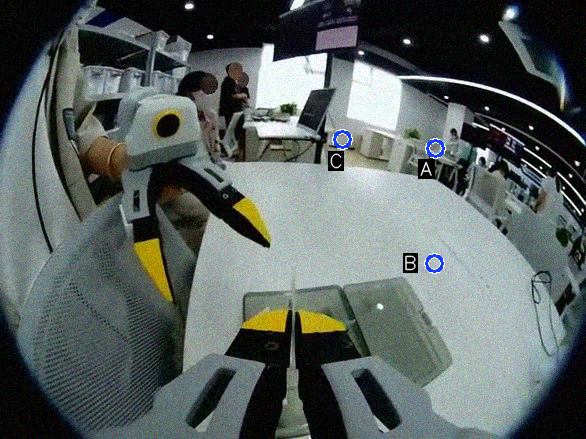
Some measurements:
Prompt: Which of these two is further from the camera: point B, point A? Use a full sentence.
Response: Between point B and point A, the one lying at greater depth is point A.

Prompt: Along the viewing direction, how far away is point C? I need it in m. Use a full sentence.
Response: From the viewpoint of this photo, point C is 4.51 m away.

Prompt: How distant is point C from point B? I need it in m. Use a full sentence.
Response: Point C lies at a distance from point B of about 4.84 m.

